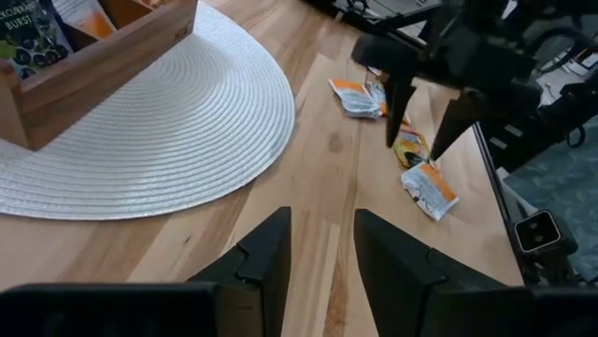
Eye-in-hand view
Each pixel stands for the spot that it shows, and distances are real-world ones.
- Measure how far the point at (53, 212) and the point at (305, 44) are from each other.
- Around 42.3 cm.
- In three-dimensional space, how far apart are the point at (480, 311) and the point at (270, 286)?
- Around 4.0 cm.
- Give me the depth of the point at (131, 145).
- Around 24.2 cm.
